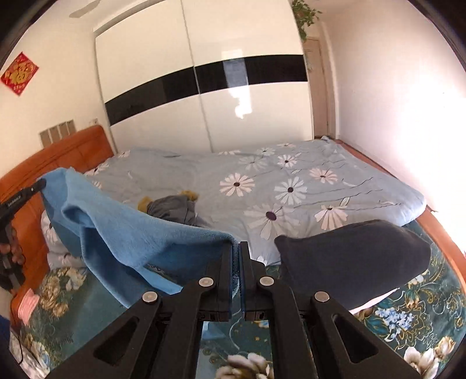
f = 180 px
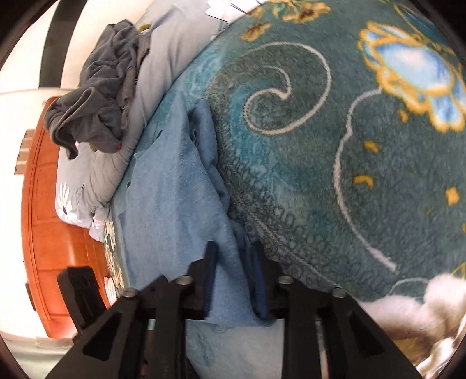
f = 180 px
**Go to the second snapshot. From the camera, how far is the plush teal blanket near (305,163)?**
Close to 9.5cm.

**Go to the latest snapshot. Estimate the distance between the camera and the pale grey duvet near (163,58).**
Somewhere near 16.1cm.

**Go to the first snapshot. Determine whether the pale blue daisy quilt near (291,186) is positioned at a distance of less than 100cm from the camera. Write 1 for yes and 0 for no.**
1

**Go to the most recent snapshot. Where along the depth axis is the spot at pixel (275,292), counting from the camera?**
7.2cm from the camera.

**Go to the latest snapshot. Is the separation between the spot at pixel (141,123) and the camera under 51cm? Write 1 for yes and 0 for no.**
1

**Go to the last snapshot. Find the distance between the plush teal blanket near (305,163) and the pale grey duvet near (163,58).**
Approximately 21.4cm.

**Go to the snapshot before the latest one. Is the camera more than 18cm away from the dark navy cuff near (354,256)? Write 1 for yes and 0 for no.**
1

